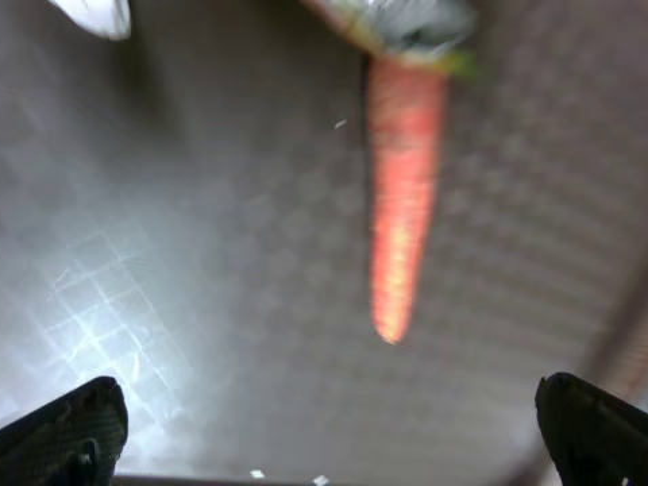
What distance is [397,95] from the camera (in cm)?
15.7

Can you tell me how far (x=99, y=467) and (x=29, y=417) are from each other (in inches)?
0.82

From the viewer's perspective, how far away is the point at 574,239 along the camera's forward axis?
0.822ft

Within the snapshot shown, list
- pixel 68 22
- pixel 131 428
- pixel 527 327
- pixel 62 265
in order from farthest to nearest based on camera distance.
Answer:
pixel 527 327, pixel 131 428, pixel 62 265, pixel 68 22

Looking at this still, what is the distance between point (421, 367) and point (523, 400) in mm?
94

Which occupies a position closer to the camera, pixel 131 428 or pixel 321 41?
pixel 321 41

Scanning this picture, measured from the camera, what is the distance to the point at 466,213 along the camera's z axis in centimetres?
21.7

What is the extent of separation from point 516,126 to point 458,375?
14.2cm

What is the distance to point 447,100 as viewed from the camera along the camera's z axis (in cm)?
19.3

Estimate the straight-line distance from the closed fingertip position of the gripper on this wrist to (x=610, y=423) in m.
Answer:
0.053

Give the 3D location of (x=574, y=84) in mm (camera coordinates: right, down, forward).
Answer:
(124, -78, 213)

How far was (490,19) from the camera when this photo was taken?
0.187 metres

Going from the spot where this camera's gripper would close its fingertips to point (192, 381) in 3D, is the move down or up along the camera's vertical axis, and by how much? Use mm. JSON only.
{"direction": "down", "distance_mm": 27}

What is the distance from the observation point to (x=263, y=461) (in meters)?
0.224

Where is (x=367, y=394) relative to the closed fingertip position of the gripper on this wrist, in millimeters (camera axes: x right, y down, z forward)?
(24, 47, 139)

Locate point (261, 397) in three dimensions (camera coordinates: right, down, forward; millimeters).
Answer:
(-30, 74, 211)

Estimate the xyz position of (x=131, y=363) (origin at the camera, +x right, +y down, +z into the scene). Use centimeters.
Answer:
(-8.0, 5.0, 18.2)

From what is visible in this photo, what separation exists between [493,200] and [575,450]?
159 mm

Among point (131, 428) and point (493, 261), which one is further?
point (493, 261)

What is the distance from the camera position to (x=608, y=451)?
0.067 m

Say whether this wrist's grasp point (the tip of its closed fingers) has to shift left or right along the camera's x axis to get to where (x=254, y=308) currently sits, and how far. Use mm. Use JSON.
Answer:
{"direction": "left", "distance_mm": 31}

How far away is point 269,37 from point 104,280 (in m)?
0.110

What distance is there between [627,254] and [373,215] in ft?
0.606

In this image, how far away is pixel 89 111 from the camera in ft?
0.485

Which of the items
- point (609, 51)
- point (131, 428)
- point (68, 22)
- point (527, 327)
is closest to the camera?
point (68, 22)

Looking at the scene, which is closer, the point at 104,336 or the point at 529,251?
the point at 104,336

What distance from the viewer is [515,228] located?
0.759ft
